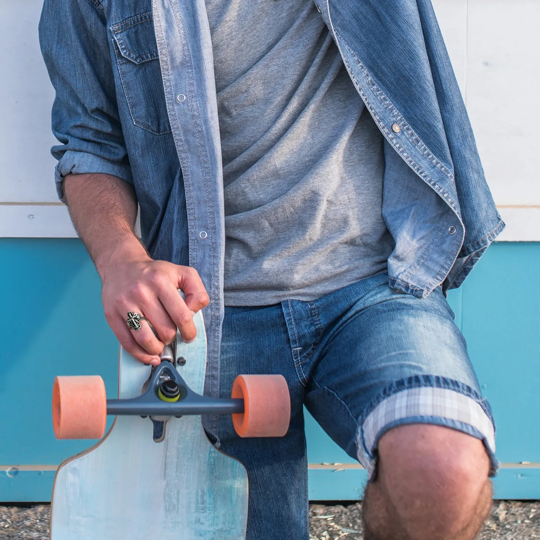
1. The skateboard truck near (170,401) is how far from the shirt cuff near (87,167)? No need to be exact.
Around 0.4 metres.
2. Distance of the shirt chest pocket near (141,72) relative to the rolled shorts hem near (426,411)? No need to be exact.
Around 0.6 metres.
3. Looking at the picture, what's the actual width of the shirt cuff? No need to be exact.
Around 0.1 metres.
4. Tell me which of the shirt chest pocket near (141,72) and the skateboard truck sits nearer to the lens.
The skateboard truck.
